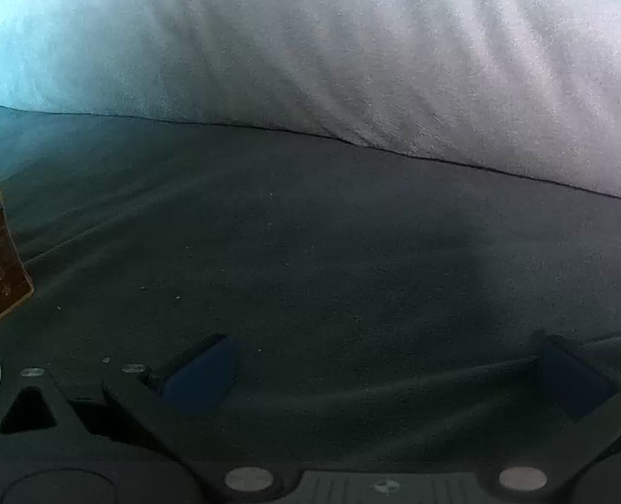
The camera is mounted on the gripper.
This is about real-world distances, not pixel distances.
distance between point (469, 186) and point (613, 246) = 2.5 in.
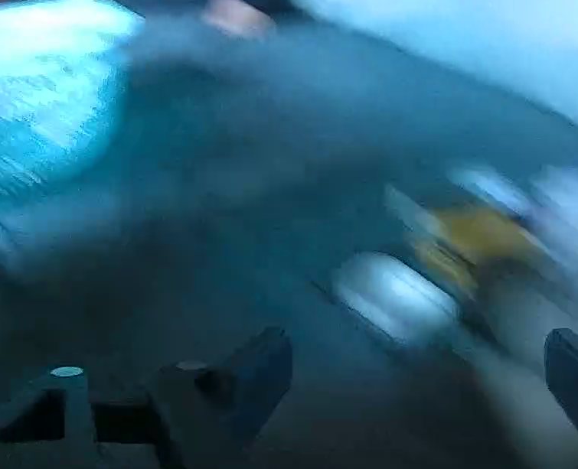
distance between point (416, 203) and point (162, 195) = 7.2 in.
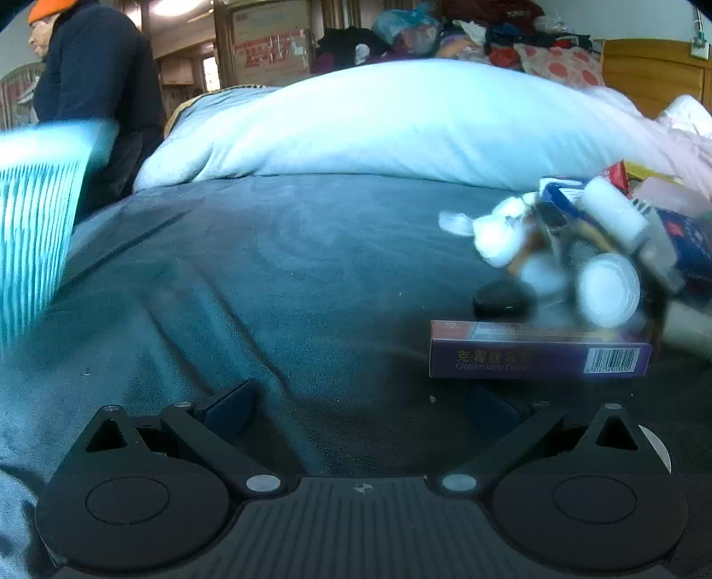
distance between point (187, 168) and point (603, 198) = 28.3 in.
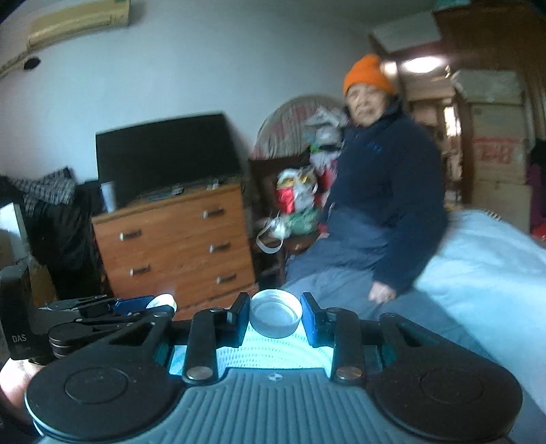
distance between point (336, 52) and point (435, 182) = 92.2 in.
